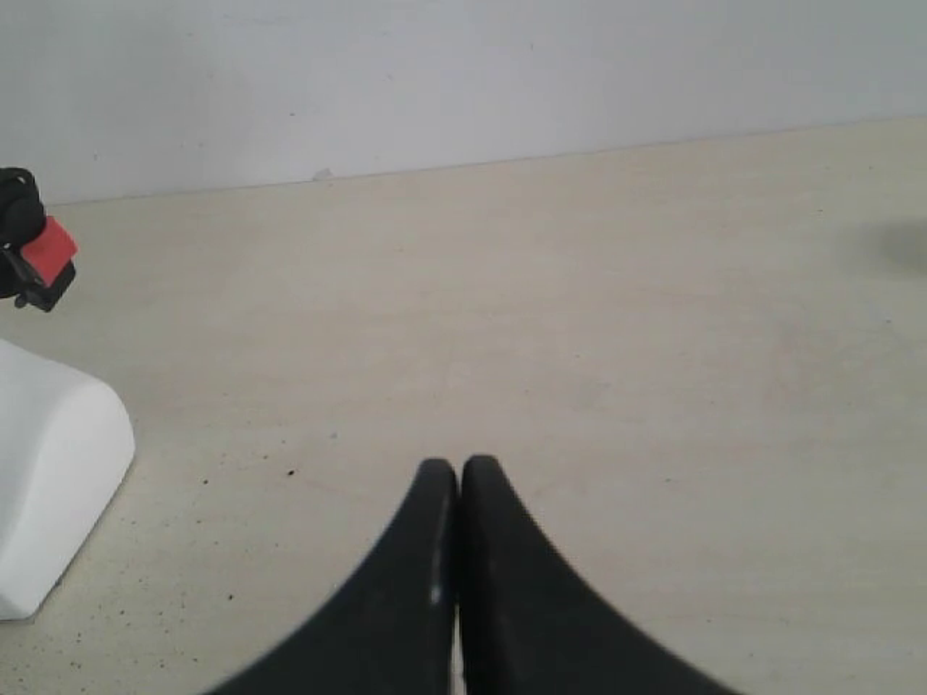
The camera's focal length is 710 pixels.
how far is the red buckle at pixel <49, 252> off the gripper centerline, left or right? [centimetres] Left by 18.0cm.
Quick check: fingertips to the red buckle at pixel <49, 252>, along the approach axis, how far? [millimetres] 211mm.
